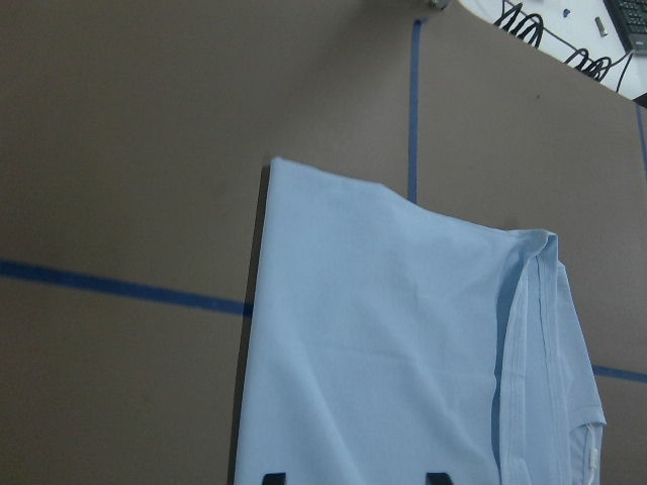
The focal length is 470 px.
how far away is the point at 588,173 from the camera in this shot
Report lengths in inches. A rough figure will do.
Answer:
Roughly 23in from the viewpoint.
Say how much deeper the point at 534,329 sits than the point at 227,229. Report lengths in inches. A rough figure will do.
Answer:
Roughly 5in.
What is the true 3D distance from the point at 227,229 to the point at 536,39 (inches)? A rough figure will do.
Answer:
About 22in, straight-line.
